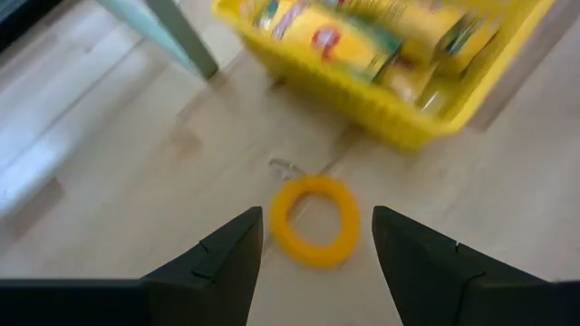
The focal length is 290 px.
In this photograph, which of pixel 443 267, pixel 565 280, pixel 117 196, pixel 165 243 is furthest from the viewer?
pixel 117 196

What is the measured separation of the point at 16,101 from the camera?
0.27 m

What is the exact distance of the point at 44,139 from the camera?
0.24m

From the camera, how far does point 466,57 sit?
6.35 inches

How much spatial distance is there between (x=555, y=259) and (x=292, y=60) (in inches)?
6.45

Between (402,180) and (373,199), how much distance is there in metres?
0.02

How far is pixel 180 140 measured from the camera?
8.39 inches

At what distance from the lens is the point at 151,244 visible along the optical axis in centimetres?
18.8

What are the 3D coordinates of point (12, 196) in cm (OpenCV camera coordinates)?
(-21.9, 2.4, 22.7)

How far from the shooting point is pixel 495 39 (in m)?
0.16

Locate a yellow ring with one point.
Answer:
(314, 220)

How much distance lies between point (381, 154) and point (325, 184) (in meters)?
0.04

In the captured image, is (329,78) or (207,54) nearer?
(329,78)

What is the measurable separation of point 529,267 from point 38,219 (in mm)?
312

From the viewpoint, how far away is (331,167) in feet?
0.60

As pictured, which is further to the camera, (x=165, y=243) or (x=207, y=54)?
(x=207, y=54)

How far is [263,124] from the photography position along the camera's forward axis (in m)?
0.20

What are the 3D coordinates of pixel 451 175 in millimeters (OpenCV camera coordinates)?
(90, 5, 165)
